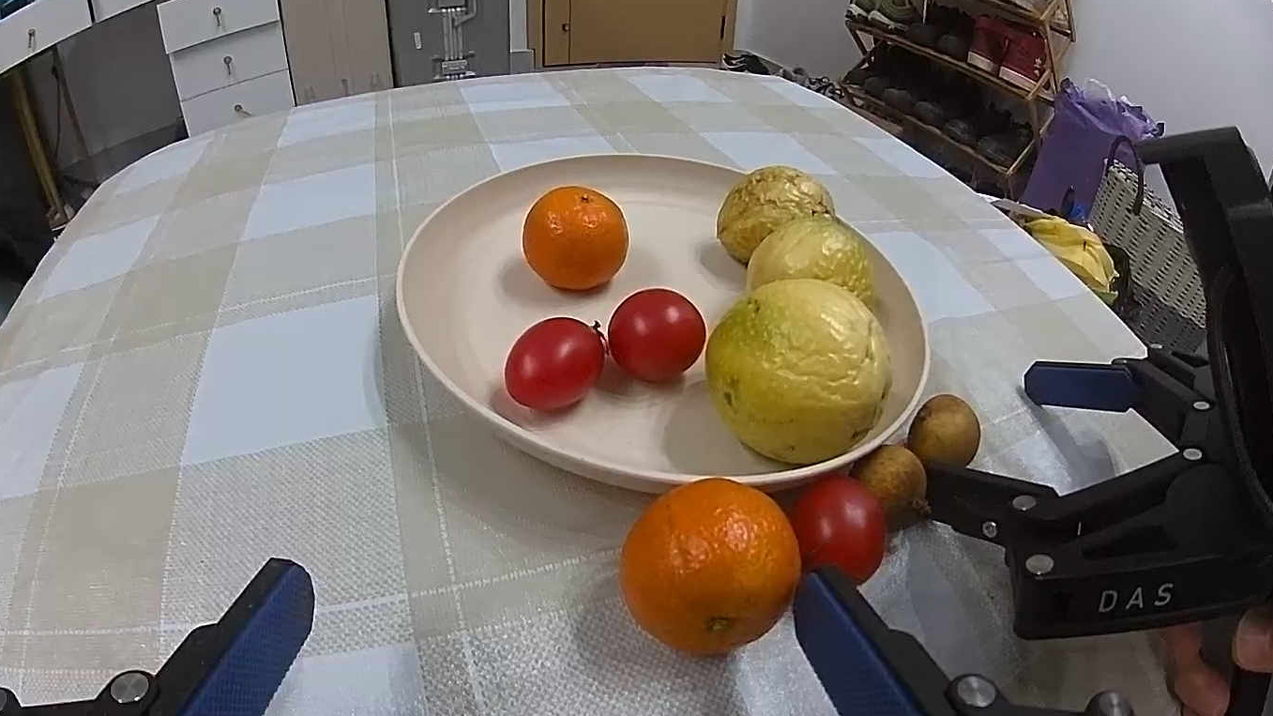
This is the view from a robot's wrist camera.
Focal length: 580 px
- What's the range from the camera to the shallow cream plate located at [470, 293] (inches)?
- The camera is 10 in from the shallow cream plate located at [470, 293].
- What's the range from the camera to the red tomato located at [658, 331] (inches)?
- The camera is 8 in from the red tomato located at [658, 331].
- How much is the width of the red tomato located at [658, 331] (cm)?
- Approximately 4 cm.
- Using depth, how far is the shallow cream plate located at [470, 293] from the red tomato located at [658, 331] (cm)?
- Best guess: 10 cm.
